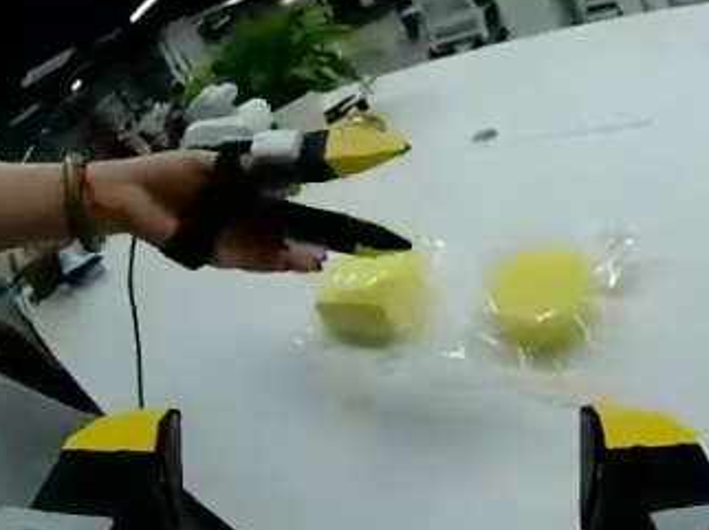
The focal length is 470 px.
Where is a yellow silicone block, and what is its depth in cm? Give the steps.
Position in the image: (373, 300)
Edge pixels: (317, 303), (427, 295)
Size in pixels = √((427 - 317)² + (303 - 295)²) = 110 px
True size ≈ 10.2 cm
Depth = focal length × true size / size in pixels = 470 × 10.2 / 110 = 43.6 cm
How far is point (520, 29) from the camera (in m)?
3.05
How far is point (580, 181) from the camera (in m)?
0.48
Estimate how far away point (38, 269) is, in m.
1.12
